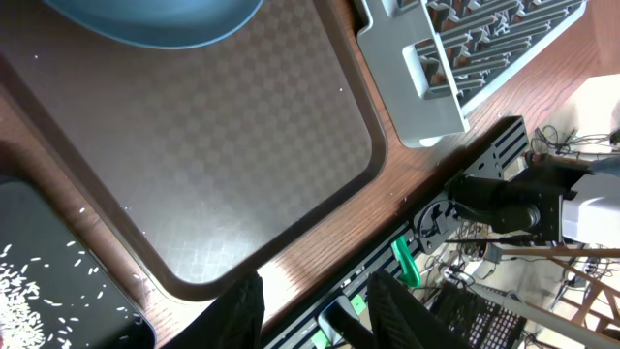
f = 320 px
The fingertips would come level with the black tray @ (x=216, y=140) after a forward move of 222 millimeters.
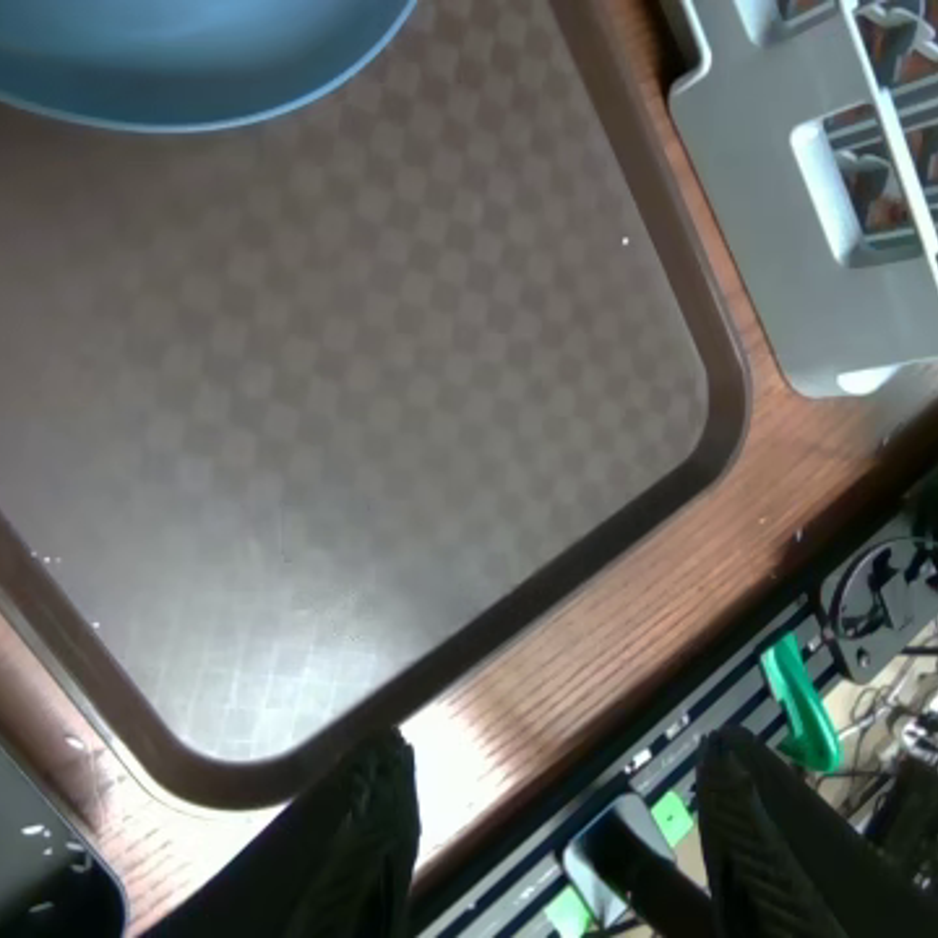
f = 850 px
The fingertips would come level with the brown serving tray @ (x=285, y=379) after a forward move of 221 millimeters.
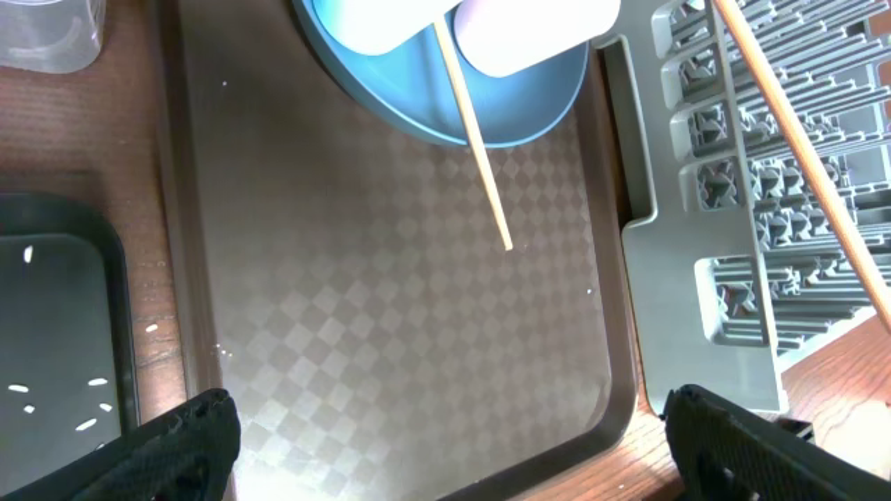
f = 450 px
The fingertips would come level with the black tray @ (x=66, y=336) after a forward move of 80 millimeters.
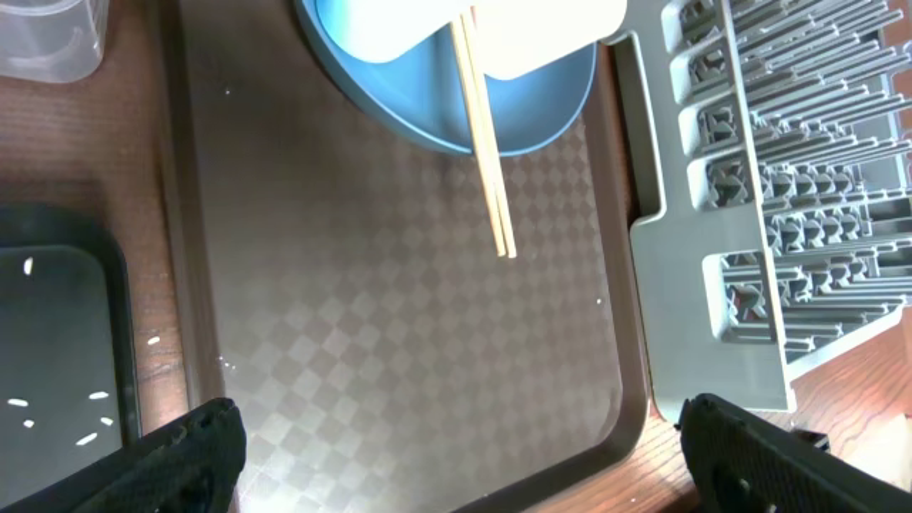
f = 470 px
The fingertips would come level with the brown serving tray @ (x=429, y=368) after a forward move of 146 millimeters.
